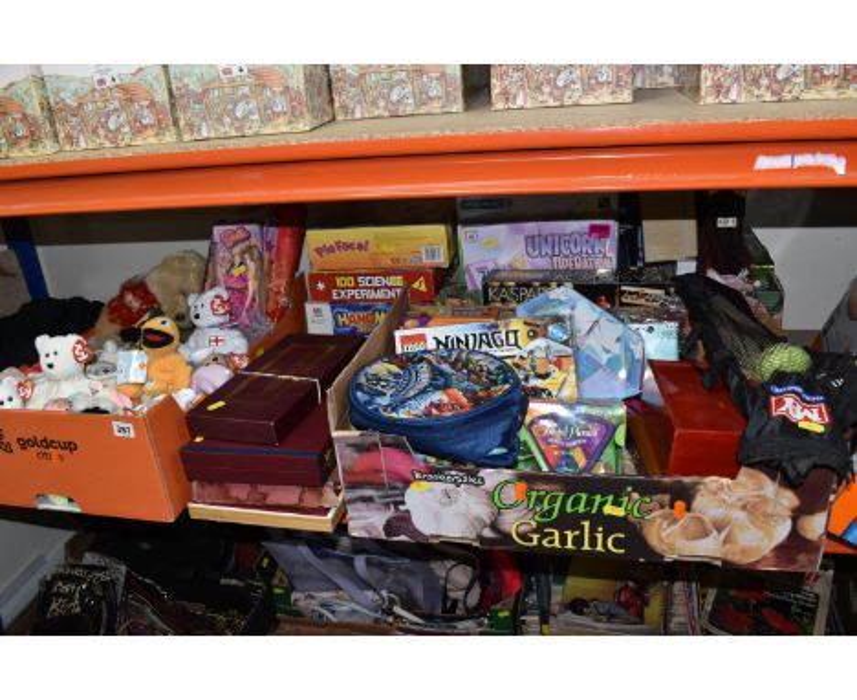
The object referred to as the colourful storage box on top shelf @ column 248, row 99 is roughly 0.2 m long.
The actual length of the cardboard box @ column 541, row 501 is close to 0.6 m.
The actual length of the fabric bag @ column 444, row 404 is close to 0.2 m.
